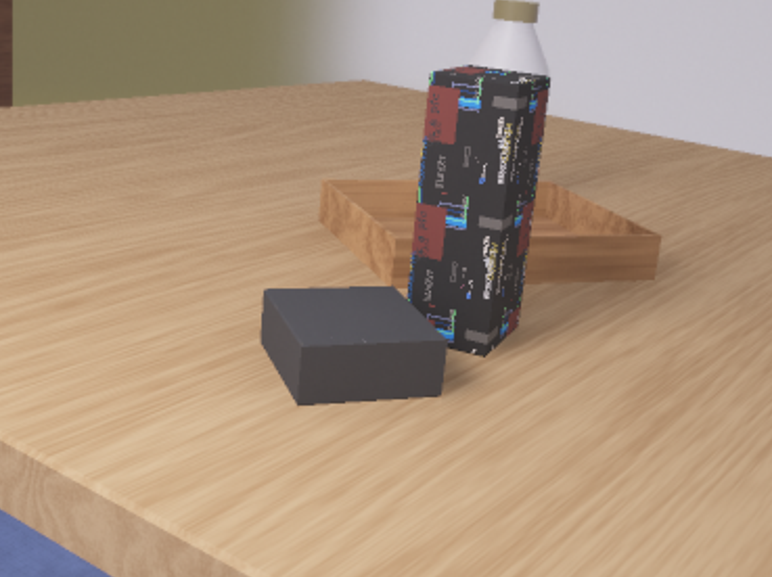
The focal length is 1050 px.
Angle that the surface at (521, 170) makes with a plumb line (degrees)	0
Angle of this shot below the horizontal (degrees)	18
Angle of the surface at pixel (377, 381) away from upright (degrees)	0
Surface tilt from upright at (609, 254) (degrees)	0
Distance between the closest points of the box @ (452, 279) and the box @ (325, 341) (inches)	0.3
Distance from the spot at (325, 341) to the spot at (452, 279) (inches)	3.3
